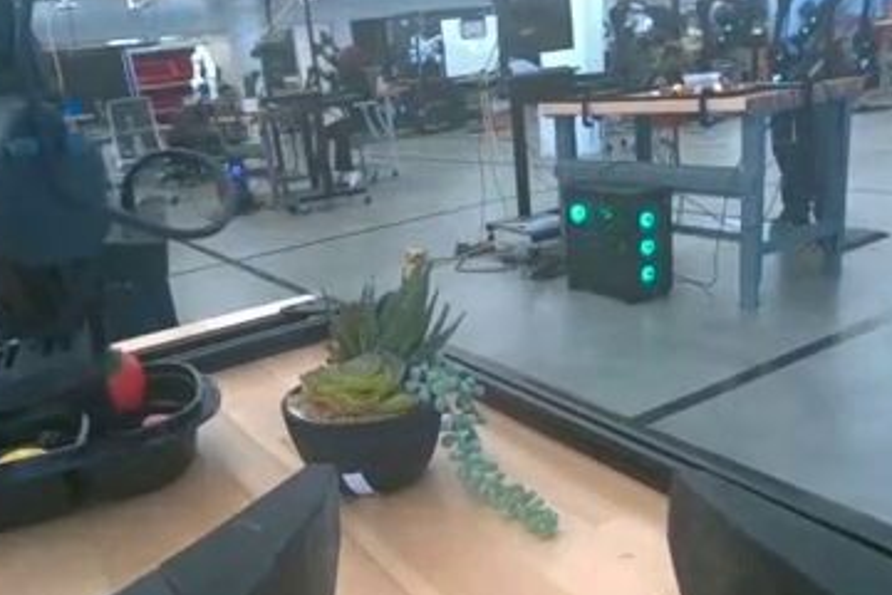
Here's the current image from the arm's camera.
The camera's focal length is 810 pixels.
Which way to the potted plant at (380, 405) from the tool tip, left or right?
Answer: Left
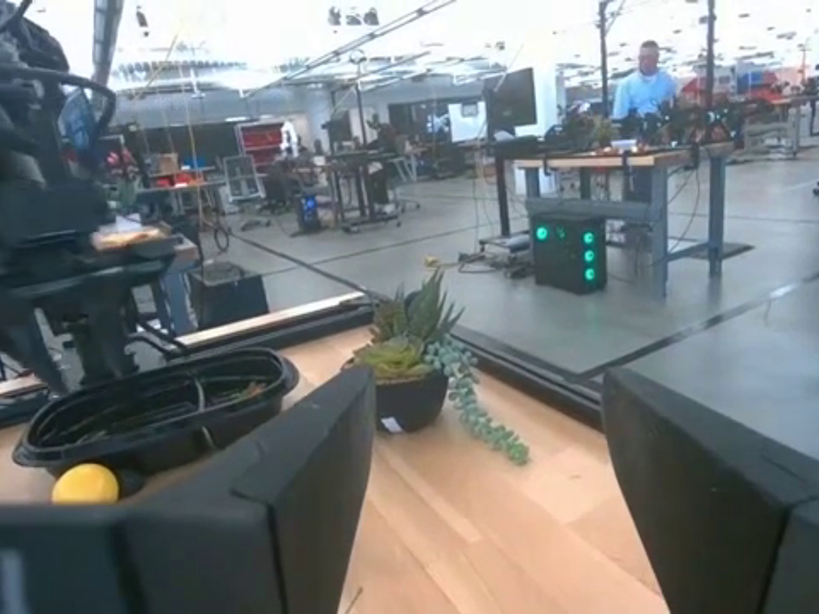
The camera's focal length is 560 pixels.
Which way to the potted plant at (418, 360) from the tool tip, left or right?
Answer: Left
